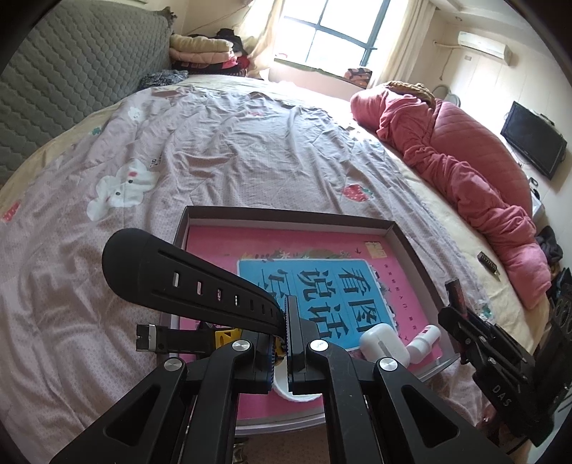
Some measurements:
What is the distance between the camera and the black wristwatch seen at [186, 282]?
5.8cm.

Check which of the pink-lined tray seen at [286, 214] and pixel [423, 246] is farther from the camera.
Pixel [423, 246].

how far away is pixel [206, 208] from the camera in this shot
24.3cm.

Is pixel [241, 176] farther from the camera than pixel [155, 211], or is it the other way around?
Pixel [241, 176].

Find the depth of pixel [389, 83].
88.5cm.

What distance is pixel [331, 184] from the camera at?
41.0cm.

How far apart are the pink-lined tray seen at [286, 214] and the black wristwatch seen at [186, 282] in real space, point to point?
22.2cm.

how far is pixel [241, 176] from pixel [206, 208] in real life
13.6cm.

